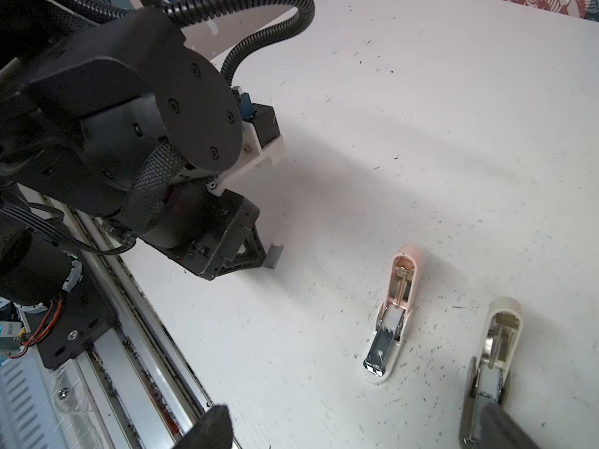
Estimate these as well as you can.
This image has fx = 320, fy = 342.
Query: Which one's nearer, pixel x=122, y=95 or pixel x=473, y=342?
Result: pixel x=122, y=95
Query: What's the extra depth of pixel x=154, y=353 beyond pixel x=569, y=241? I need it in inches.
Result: 2.8 in
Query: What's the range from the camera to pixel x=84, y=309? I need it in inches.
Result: 15.2 in
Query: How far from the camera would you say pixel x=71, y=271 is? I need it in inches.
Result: 16.2 in
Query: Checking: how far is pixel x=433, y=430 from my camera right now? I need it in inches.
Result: 9.1 in
